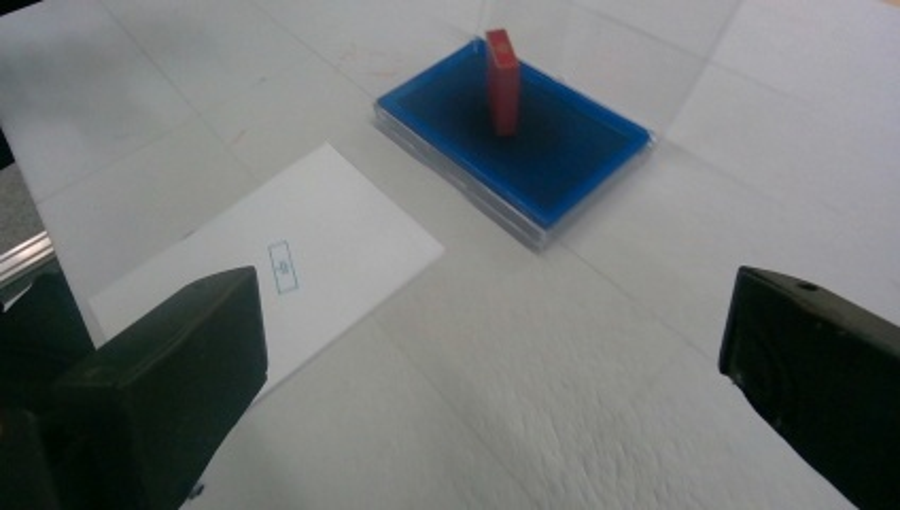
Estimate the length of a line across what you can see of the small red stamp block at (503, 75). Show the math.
True span ≈ 5.0 cm
Endpoints: (503, 30), (503, 134)
Span in pixels = 134 - 30 = 104 px
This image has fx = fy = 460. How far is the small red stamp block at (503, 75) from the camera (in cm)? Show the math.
Distance = focal length · true span / span in pixels = 460 · 5.0 / 104 = 22.1 cm
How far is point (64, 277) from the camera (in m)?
0.24
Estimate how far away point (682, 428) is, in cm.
17.6
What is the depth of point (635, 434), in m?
0.18
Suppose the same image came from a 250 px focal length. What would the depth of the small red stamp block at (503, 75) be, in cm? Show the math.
Distance = focal length · true span / span in pixels = 250 · 5.0 / 104 = 12.0 cm
